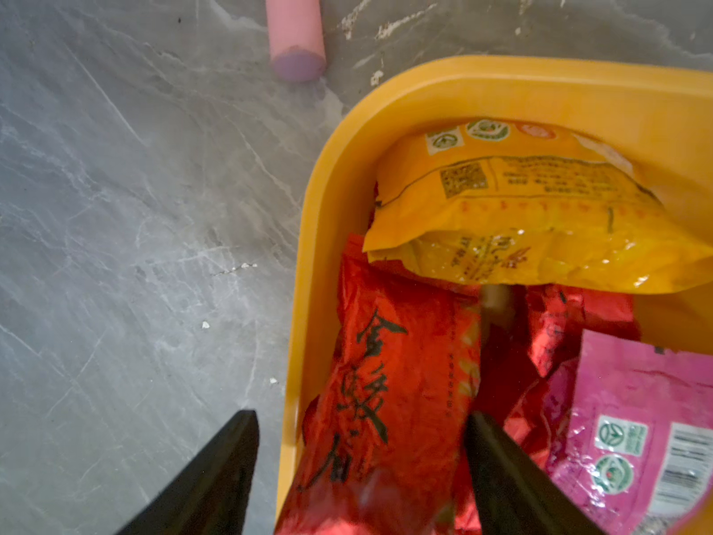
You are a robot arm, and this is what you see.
If I'm looking through this camera, how far away is the surface at (378,203) in centimetres?
It's about 10.8 cm away.

Hey, which is nearer the camera, the red tea bag at (389,371) or the surface at (84,291)?
The red tea bag at (389,371) is closer.

How far is the red tea bag at (389,371) located from the surface at (227,101) in centimetres?
Best guess: 15.3 cm.

Estimate the depth separation of the surface at (227,101) relative to the surface at (442,377). Measure in centimetres.
The surface at (227,101) is 6.6 cm farther back.

As seen in the photo, which lies farther from the camera: the surface at (296,334) or the surface at (41,361)?
That would be the surface at (41,361).

Is the surface at (444,334) nearer than 16 cm to the camera or not?
Yes.

